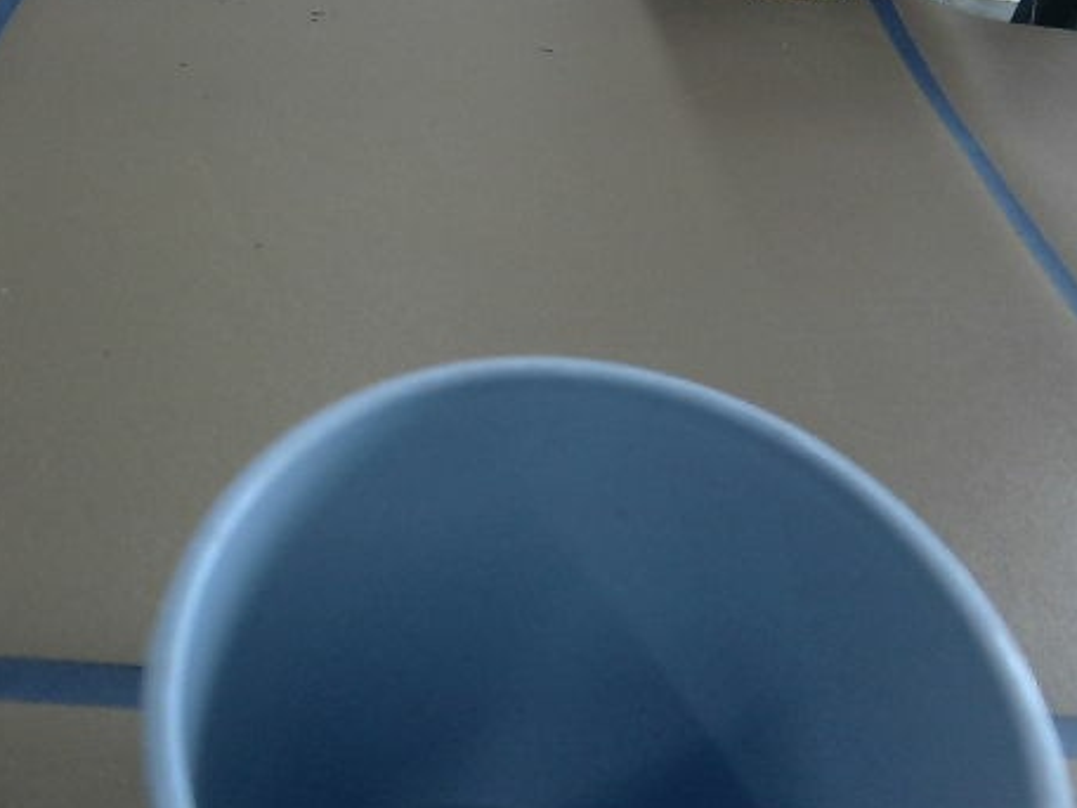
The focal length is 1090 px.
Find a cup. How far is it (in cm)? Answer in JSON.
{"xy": [745, 747], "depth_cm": 15.6}
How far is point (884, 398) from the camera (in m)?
0.33
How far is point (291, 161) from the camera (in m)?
0.38
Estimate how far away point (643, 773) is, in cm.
17.2
